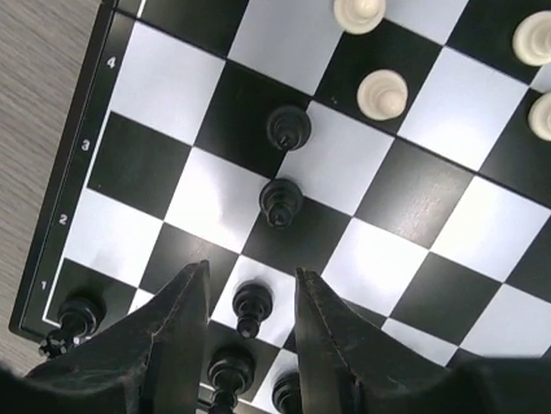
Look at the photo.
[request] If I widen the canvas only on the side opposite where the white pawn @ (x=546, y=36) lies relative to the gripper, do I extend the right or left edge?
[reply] left
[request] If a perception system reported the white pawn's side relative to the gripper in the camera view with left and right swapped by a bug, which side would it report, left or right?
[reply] left
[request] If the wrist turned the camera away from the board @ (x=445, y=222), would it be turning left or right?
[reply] left
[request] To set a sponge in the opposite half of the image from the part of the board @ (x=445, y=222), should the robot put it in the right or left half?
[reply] left
